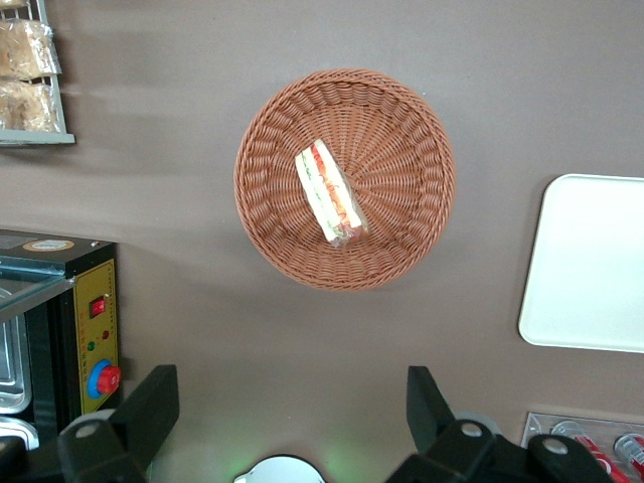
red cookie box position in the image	not in frame
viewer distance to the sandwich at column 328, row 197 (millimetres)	480
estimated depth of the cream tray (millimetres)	579
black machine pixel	column 61, row 322
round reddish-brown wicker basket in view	true
